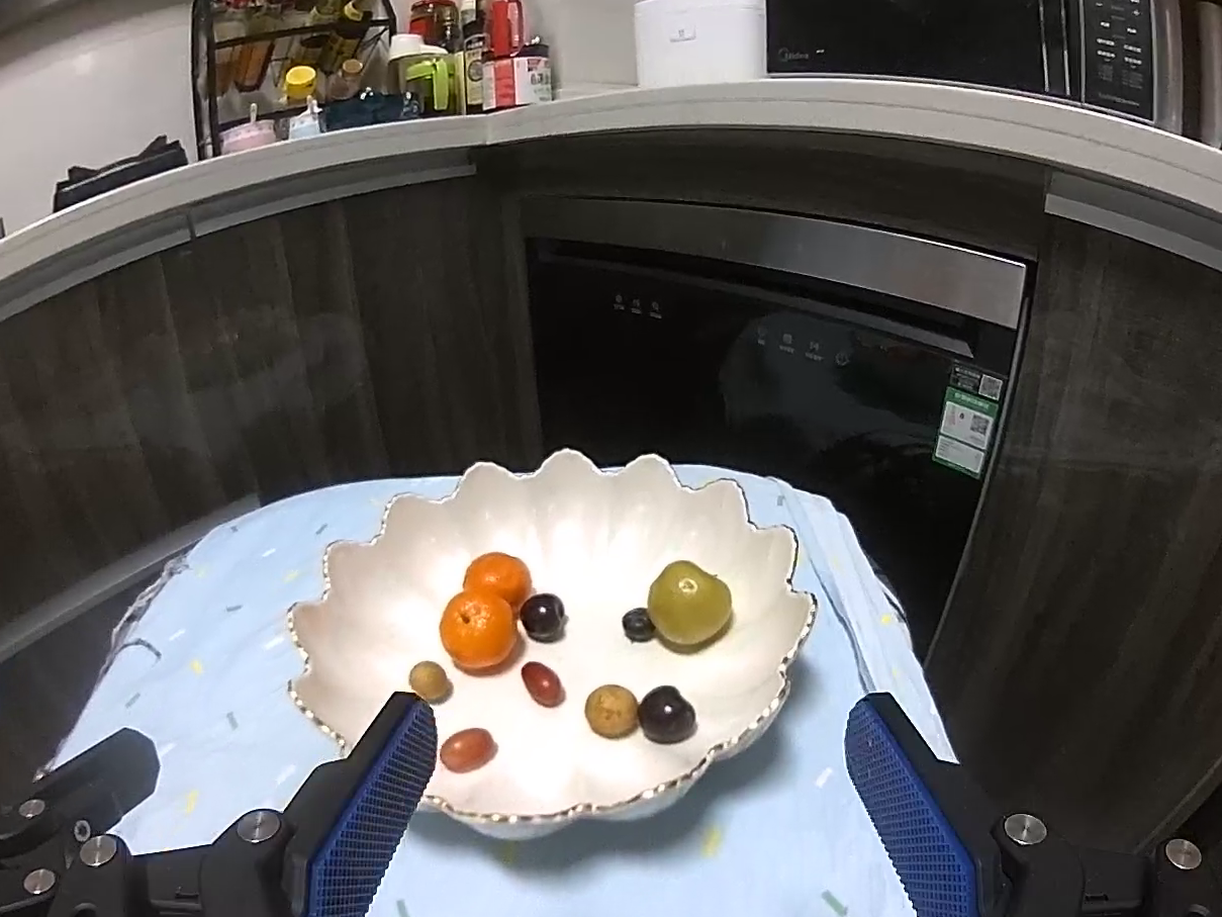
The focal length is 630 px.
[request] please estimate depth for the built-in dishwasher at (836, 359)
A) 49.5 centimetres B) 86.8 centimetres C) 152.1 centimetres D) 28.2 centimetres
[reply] A
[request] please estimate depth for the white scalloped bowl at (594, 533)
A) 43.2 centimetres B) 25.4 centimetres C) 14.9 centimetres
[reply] A
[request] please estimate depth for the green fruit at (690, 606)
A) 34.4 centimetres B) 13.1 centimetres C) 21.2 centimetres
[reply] A
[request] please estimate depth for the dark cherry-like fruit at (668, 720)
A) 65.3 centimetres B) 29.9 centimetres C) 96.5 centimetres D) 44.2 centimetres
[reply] B
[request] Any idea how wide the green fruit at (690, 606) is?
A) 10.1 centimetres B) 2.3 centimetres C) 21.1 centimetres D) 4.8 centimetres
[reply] D
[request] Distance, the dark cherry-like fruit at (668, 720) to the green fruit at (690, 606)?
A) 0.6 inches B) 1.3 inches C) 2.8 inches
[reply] C
